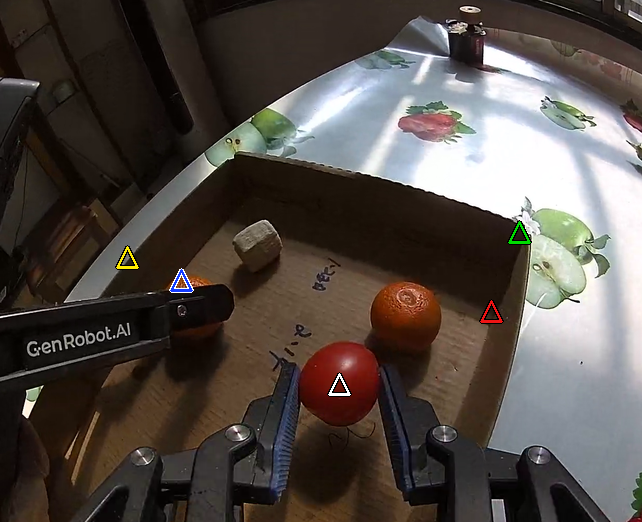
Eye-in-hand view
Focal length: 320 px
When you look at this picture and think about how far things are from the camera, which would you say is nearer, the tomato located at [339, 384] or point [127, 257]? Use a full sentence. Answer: For the tomato located at [339, 384] versus point [127, 257], closer to the camera is the tomato located at [339, 384].
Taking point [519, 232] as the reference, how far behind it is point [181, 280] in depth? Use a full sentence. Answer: The camera's distance to point [181, 280] is greater than its distance to point [519, 232] by 3.0 centimetres.
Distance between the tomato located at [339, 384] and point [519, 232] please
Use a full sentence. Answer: Measured in 3D, the distance from the tomato located at [339, 384] to point [519, 232] is 11.5 centimetres.
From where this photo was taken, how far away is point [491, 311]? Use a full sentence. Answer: Measured from the camera, point [491, 311] is 15.1 centimetres away.
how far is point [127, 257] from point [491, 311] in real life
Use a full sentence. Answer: From point [491, 311] to point [127, 257] it is 24.5 centimetres.
